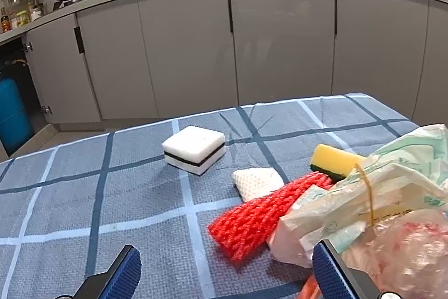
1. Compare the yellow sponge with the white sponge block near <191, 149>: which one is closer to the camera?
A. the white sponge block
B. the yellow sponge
B. the yellow sponge
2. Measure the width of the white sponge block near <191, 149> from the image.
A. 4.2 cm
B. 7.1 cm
B. 7.1 cm
